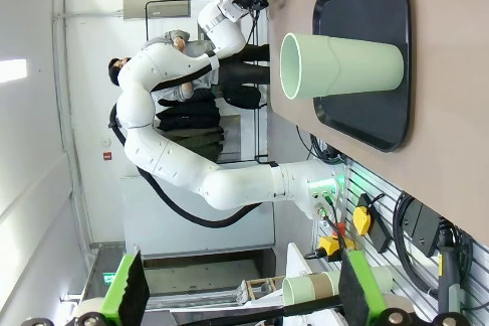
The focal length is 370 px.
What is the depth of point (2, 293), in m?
2.48
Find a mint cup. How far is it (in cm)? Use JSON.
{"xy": [341, 67], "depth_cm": 43.5}
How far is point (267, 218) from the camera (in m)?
4.62
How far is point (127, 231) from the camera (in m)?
4.56
